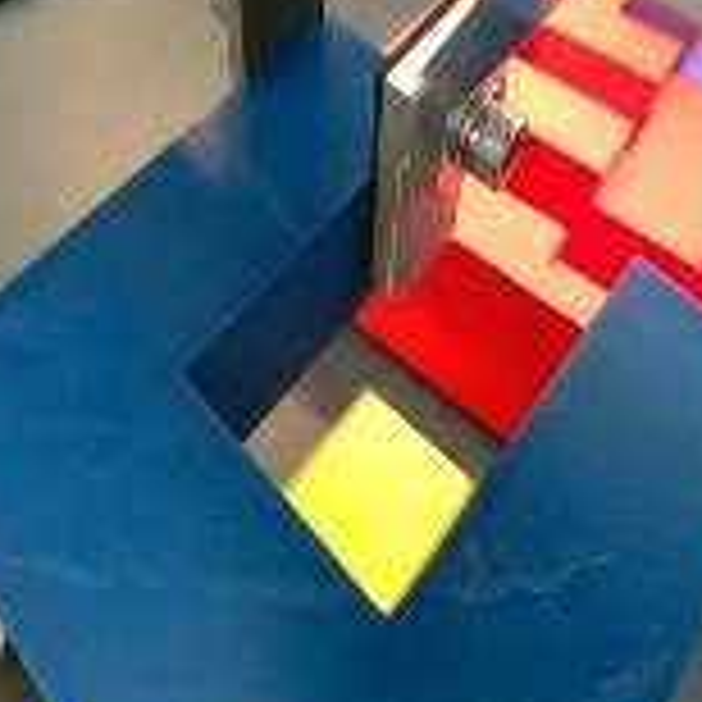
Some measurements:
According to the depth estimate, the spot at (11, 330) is 5 in from the camera.
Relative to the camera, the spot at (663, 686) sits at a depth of 4 in.
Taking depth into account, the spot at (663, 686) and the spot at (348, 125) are 4 in apart.
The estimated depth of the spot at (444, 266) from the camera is 9 in.
